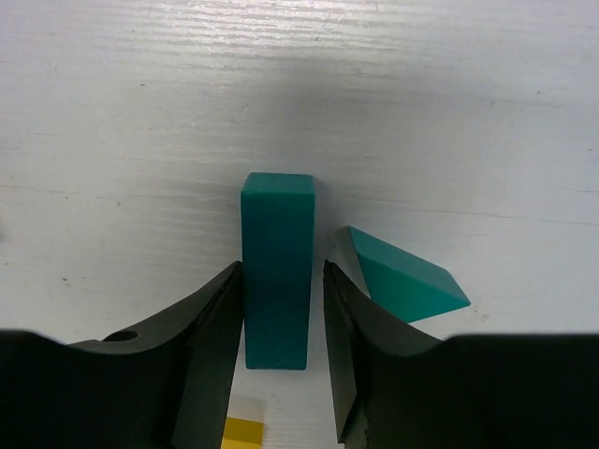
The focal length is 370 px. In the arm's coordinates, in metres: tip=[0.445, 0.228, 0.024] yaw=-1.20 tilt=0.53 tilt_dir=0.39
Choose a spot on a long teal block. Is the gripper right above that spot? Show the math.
Long teal block: at (277, 200)
Where the gripper would land: (284, 270)
Error right in the image ≈ -0.001 m
Error up in the image ≈ 0.035 m
Image right, in the arm's axes = (cos(yaw), sin(yaw)) = (cos(-1.20), sin(-1.20)) = (0.362, -0.932)
Image up, in the arm's axes = (-sin(yaw), cos(yaw)) = (0.932, 0.362)
Move = error right × image right + error up × image up = -0.001 × (0.362, -0.932) + 0.035 × (0.932, 0.362) = (0.032, 0.014) m
New position = tip + move = (0.445, 0.228) + (0.032, 0.014) = (0.477, 0.242) m
Length of the move = √(0.032² + 0.014²) = 0.035 m
Lined up (within 0.02 m)? 0.035 ≥ 0.02, so no
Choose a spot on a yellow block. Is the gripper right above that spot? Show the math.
Yellow block: at (241, 434)
Where the gripper would land: (284, 270)
Error right in the image ≈ -0.022 m
Error up in the image ≈ -0.095 m
Image right, in the arm's axes = (cos(yaw), sin(yaw)) = (cos(-1.20), sin(-1.20)) = (0.362, -0.932)
Image up, in the arm's axes = (-sin(yaw), cos(yaw)) = (0.932, 0.362)
Move = error right × image right + error up × image up = -0.022 × (0.362, -0.932) + (-0.095) × (0.932, 0.362) = (-0.097, -0.014) m
New position = tip + move = (0.445, 0.228) + (-0.097, -0.014) = (0.348, 0.214) m
Length of the move = √((-0.097)² + (-0.014)²) = 0.098 m
Lined up (within 0.02 m)? 0.098 ≥ 0.02, so no
